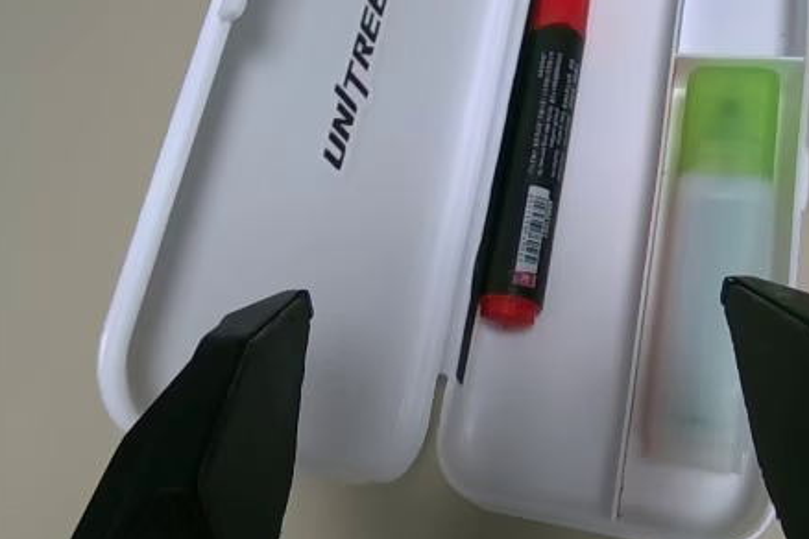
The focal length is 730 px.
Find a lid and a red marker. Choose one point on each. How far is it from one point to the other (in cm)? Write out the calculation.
Lid: pixel (307, 253), depth: about 17.4 cm
Red marker: pixel (536, 143), depth: about 21.1 cm
Offset across the image: about 6.7 cm
Depth offset = 21.1 - 17.4 = 3.7 cm
Distance = sqrt(offset across the image^2 + depth offset^2) = sqrt(6.7^2 + 3.7^2) = 7.7 cm
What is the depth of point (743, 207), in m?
0.196
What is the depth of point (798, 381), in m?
0.096
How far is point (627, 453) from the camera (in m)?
0.191
